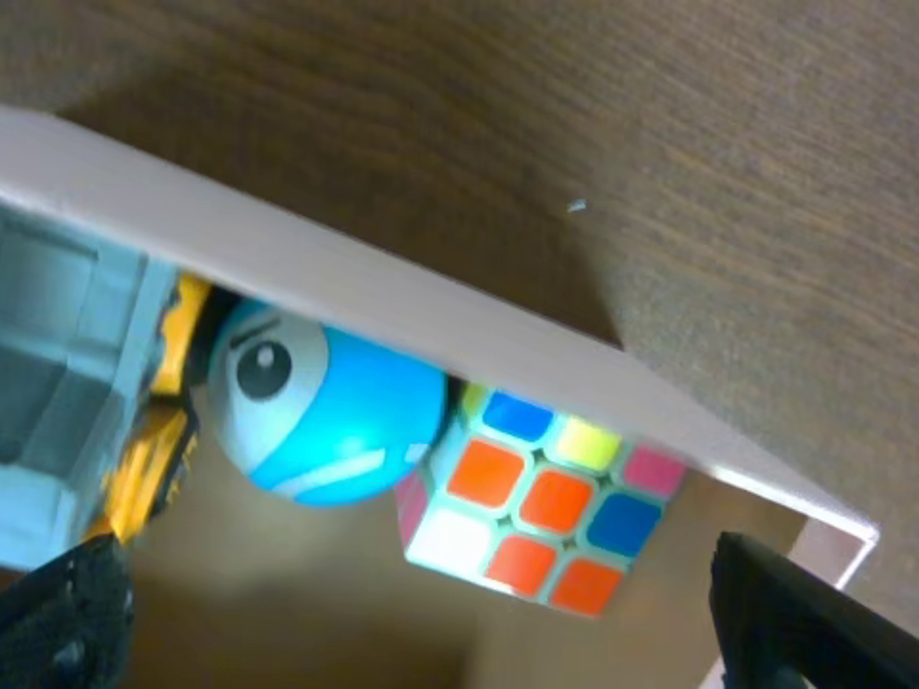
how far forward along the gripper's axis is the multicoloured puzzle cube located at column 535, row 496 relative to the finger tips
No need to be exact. 5 centimetres.
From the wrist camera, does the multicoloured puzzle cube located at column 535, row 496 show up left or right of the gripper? Right.
